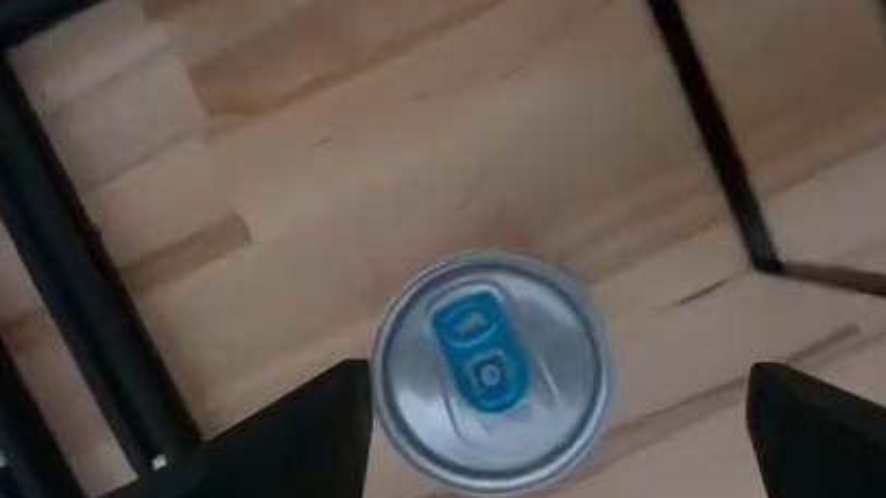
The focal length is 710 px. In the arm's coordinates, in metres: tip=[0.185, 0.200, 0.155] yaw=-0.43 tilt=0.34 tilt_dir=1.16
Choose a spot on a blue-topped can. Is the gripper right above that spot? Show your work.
Blue-topped can: pixel (489, 374)
Spot straight below the gripper: (561, 367)
Gap right in the image ≈ -0.015 m
Gap up in the image ≈ -0.001 m
Image right, in the arm's axes = (cos(yaw), sin(yaw)) = (cos(-0.43), sin(-0.43)) = (0.909, -0.417)
Image up, in the arm's axes = (-sin(yaw), cos(yaw)) = (0.417, 0.909)
Move = gap right · image right + gap up · image up = -0.015 · (0.909, -0.417) + (-0.001) · (0.417, 0.909) = (-0.014, 0.005) m
Goal = tip + move = (0.185, 0.200) + (-0.014, 0.005) = (0.171, 0.205) m
Distance to move = √((-0.014)² + 0.005²) = 0.015 m
Lined up (within 0.02 m)? 0.015 < 0.02, so yes
